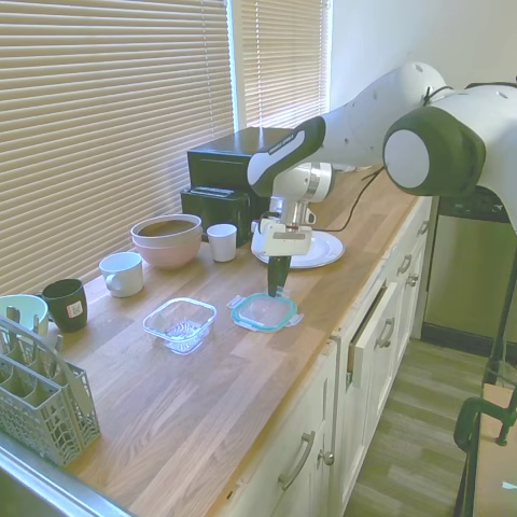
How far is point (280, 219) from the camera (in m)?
0.945
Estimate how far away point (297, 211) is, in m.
0.944
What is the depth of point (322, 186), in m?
0.853
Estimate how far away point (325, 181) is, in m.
0.851
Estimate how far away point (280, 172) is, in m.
0.780
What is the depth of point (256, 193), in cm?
85.2
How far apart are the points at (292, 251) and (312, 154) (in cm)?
33.6
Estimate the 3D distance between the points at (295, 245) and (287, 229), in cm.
5.9
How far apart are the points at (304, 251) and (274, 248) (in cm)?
12.9
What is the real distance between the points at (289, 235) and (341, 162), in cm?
31.0
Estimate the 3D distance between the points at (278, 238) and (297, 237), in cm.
8.3
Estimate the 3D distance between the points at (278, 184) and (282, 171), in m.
0.054
